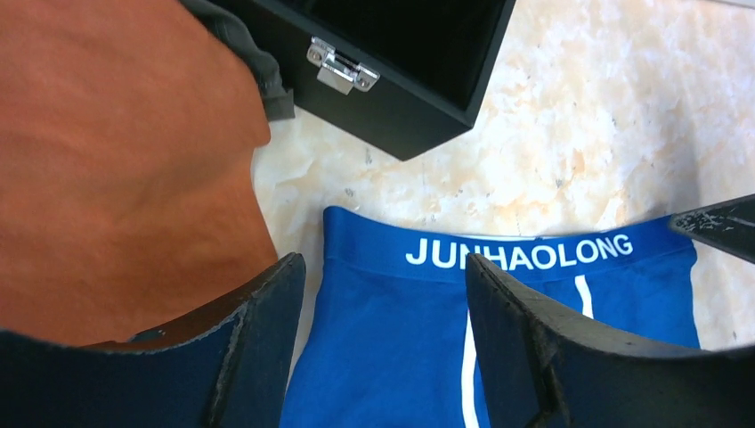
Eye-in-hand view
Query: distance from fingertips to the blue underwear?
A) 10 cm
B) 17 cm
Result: A
